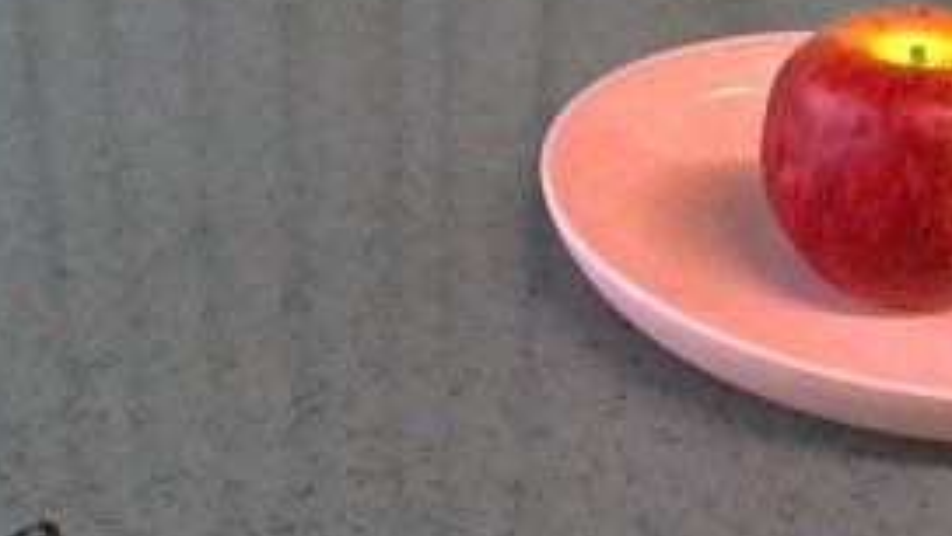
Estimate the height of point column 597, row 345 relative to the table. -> 0.0 cm.
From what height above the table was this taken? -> 18.7 cm.
